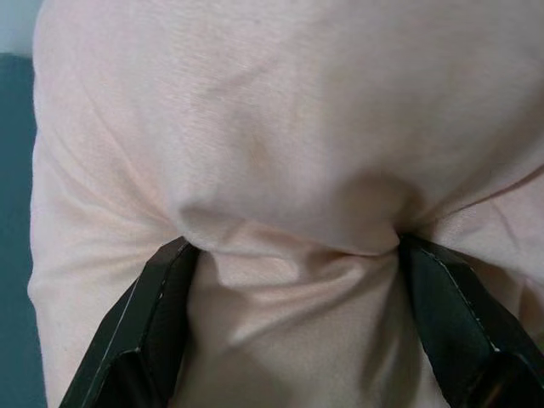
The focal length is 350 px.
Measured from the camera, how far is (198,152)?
74 millimetres

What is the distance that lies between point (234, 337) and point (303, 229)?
0.03m

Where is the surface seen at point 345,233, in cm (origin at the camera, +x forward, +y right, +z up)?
(9.0, 1.9, -0.9)

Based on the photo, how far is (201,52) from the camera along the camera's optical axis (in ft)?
0.21

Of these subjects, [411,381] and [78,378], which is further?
[411,381]

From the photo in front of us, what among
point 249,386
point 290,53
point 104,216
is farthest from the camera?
point 104,216

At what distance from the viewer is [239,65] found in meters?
0.06

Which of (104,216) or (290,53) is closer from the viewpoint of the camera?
(290,53)

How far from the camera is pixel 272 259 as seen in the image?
0.09m

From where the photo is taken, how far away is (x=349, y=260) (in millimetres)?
91

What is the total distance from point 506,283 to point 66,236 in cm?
13.9

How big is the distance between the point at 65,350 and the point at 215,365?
58mm

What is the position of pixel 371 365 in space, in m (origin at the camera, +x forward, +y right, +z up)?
(0.085, 0.025, -0.041)

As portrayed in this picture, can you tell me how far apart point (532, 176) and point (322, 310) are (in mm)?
61

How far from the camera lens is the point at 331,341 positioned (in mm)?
84

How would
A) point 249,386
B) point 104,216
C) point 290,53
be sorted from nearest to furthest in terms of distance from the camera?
point 290,53
point 249,386
point 104,216

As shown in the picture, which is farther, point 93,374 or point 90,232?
point 90,232

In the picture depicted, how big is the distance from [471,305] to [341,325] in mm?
30

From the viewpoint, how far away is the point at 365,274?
3.55 inches

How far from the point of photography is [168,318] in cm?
8.0

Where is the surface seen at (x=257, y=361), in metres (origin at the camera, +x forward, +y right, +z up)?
(0.084, -0.004, -0.040)

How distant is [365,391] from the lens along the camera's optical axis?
82mm
